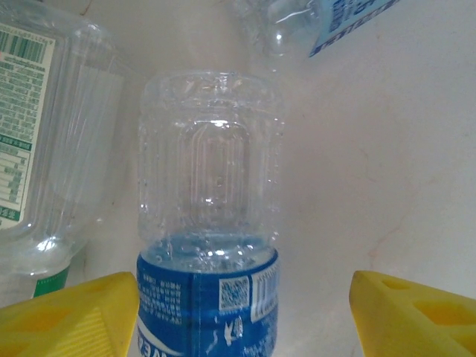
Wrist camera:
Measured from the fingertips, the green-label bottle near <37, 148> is 9.1 cm away.
